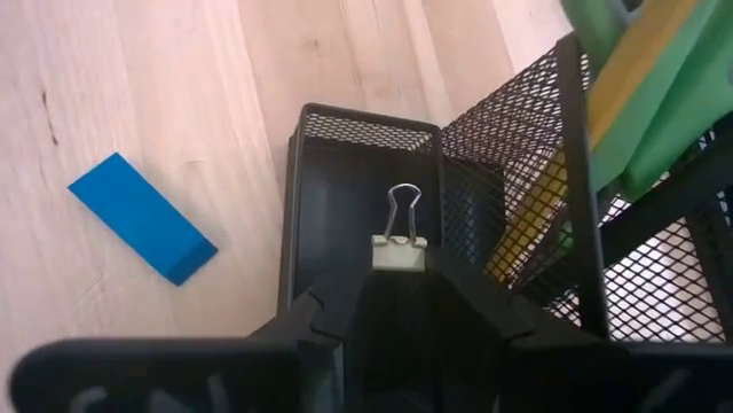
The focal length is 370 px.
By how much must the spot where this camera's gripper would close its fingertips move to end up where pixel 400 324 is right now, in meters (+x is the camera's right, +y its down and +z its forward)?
(0.002, 0.026, 0.028)

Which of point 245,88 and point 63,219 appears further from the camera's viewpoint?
point 245,88

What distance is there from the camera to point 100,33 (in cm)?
14.1

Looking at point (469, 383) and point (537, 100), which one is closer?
point (469, 383)

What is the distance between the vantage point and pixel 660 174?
0.09 m

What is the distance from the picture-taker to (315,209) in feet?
0.48

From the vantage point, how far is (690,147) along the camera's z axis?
0.09 meters

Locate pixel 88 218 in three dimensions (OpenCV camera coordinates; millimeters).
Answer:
(-100, 5, 130)

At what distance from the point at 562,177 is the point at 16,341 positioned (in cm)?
17.2

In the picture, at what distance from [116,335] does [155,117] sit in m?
0.08

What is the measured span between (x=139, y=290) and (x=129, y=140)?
5.6cm

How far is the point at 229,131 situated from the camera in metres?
0.15

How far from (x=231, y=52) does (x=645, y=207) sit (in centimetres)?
15.8

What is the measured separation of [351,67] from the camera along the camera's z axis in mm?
172

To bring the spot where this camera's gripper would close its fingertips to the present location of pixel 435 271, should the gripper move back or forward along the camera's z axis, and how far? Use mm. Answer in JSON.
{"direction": "back", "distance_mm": 19}

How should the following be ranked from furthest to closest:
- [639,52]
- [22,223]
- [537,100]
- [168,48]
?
[168,48] > [22,223] > [537,100] > [639,52]

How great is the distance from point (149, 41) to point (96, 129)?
4.1cm

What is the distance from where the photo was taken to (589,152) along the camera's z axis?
0.08 metres

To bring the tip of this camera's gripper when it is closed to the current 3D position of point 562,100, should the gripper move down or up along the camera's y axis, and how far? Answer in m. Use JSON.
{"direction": "up", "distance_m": 0.043}

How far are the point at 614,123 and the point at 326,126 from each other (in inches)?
3.39

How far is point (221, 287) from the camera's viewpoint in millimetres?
140

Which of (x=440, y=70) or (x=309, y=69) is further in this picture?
(x=440, y=70)

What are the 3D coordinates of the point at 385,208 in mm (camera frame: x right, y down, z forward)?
(8, 1, 155)

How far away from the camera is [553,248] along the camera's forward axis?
3.86 inches

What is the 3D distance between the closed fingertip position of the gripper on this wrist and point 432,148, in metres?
0.06

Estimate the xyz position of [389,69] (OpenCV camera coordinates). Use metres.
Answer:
(0.011, -0.066, 0.178)

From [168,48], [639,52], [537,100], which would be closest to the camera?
[639,52]
